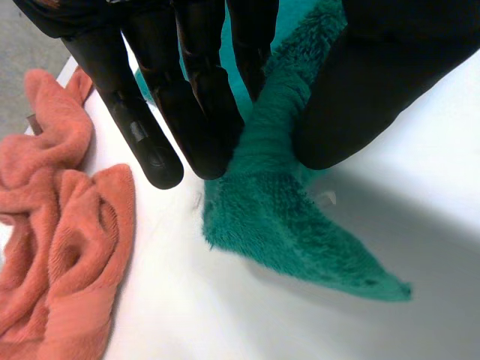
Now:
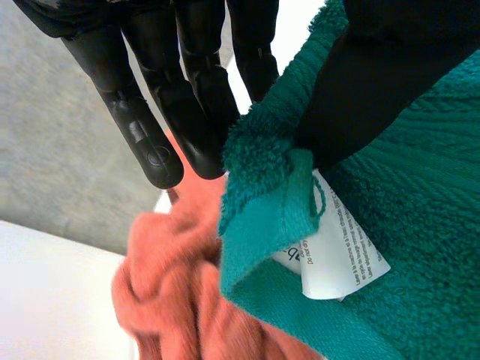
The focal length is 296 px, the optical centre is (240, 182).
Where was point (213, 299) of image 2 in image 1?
[70, 187]
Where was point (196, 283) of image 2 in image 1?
[57, 179]
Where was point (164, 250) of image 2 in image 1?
[32, 157]
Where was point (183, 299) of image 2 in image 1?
[47, 187]
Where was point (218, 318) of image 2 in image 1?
[73, 195]
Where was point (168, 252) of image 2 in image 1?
[35, 159]
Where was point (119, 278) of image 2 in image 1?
out of view
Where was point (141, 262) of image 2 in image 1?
[11, 166]
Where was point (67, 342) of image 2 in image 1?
out of view
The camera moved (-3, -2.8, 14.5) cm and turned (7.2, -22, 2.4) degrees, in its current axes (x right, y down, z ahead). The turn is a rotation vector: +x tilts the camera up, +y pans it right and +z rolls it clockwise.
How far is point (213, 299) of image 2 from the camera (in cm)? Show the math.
Same point in image 1: (70, 187)
Lens distortion: small
With the camera's turn undone = (70, 187) rotated by (-7.2, 22, -2.4) degrees = (199, 226)
Disparity in y = 226 − 299 = -73 px
Pixels from centre = 226 − 182 = 44 px
Depth = (focal length × move down − pixels from centre × move ahead) / disparity = (296 × (-2.8) − 44 × 14.5) / (-73) = (-828.8 − 638) / (-73) = -1466.8 / (-73) = 20.1 cm
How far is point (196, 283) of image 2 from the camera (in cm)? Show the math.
Same point in image 1: (57, 179)
Lens distortion: small
With the camera's turn undone = (57, 179) rotated by (-7.2, 22, -2.4) degrees = (189, 219)
Disparity in y = 219 − 283 = -64 px
Pixels from centre = 219 − 182 = 37 px
Depth = (focal length × move down − pixels from centre × move ahead) / disparity = (296 × (-2.8) − 37 × 14.5) / (-64) = (-828.8 − 536.5) / (-64) = -1365.3 / (-64) = 21.3 cm
